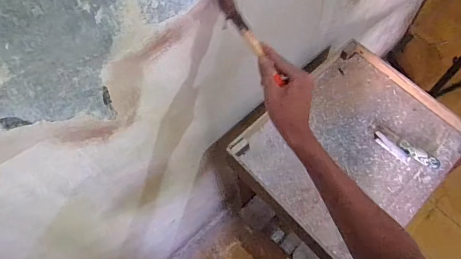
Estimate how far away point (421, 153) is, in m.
0.943
